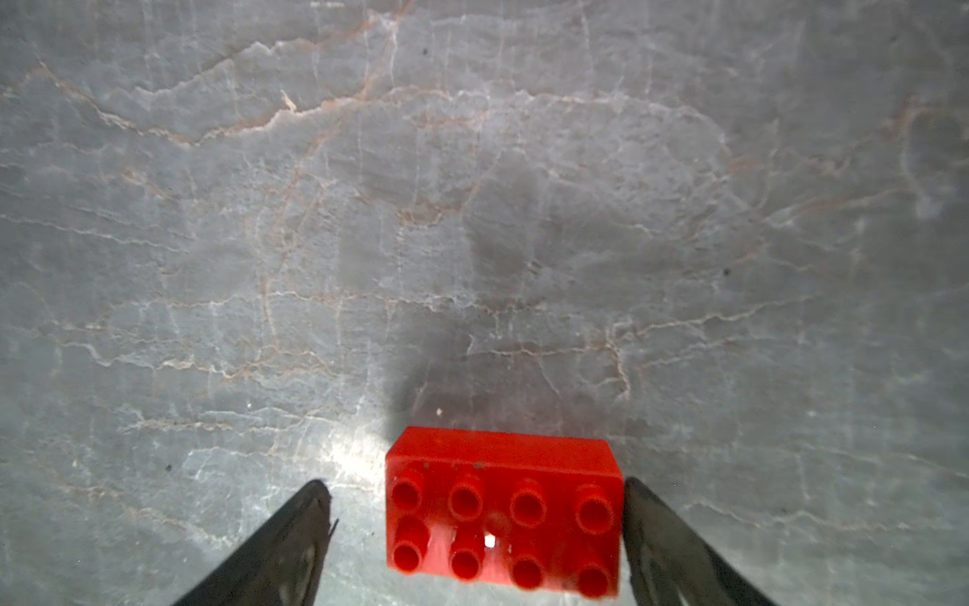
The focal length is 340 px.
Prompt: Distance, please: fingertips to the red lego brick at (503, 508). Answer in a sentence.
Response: The distance separating the red lego brick at (503, 508) from the fingertips is 0.9cm.

